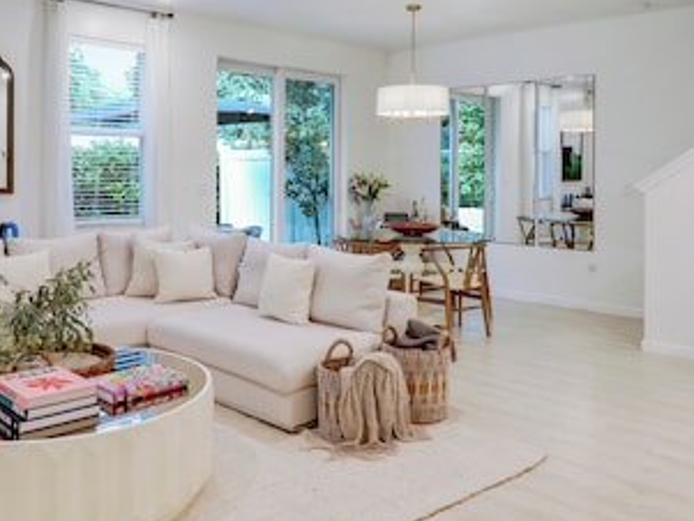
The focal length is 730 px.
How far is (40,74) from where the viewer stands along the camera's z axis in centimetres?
541

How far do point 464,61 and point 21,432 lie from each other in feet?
21.4

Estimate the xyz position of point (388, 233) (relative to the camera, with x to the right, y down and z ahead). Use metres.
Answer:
(0.36, -0.26, 6.60)

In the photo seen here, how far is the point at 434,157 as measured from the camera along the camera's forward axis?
8.23 m

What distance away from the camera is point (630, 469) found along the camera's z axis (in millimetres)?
3426

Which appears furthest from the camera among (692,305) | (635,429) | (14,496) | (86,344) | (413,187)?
(413,187)

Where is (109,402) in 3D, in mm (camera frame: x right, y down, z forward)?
(-918, 538, 2788)

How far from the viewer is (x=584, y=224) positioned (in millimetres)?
7262

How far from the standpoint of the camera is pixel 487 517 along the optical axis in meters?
2.93

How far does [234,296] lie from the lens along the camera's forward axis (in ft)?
16.6

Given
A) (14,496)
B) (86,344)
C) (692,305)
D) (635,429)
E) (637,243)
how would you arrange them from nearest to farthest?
(14,496), (86,344), (635,429), (692,305), (637,243)

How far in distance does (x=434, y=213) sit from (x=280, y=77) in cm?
237

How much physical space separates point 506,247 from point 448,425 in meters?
4.22

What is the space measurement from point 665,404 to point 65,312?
3335 mm

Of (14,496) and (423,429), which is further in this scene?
(423,429)

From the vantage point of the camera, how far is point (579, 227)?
729cm

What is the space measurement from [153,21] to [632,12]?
426 centimetres

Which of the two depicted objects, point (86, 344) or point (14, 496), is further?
point (86, 344)

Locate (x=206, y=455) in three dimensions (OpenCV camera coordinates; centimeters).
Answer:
(-57, 77, 297)

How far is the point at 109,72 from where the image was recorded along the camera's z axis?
19.4 ft

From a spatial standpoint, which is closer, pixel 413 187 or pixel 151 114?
pixel 151 114

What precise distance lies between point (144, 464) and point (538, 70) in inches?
237

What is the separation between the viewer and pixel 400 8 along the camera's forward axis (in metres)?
6.19
